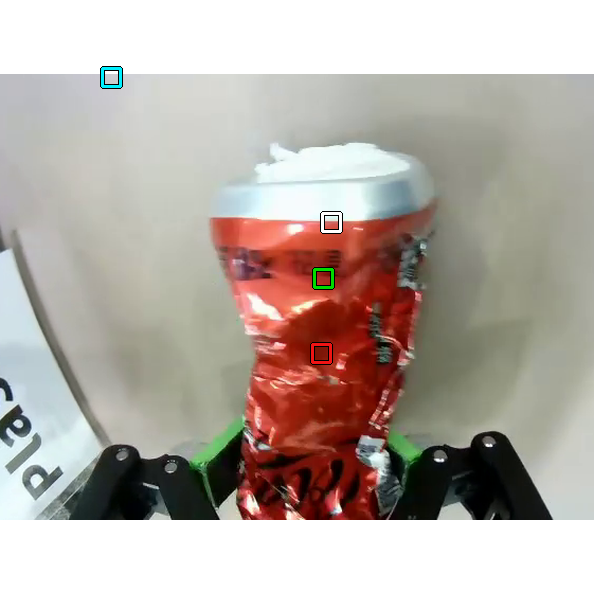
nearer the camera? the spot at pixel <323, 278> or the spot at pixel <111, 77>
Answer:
The spot at pixel <323, 278>
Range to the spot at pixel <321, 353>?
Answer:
~8.8 cm
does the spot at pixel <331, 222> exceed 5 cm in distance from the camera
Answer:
Yes
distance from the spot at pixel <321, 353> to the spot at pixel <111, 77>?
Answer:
~10.9 cm
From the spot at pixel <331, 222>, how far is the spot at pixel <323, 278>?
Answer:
~1.2 cm
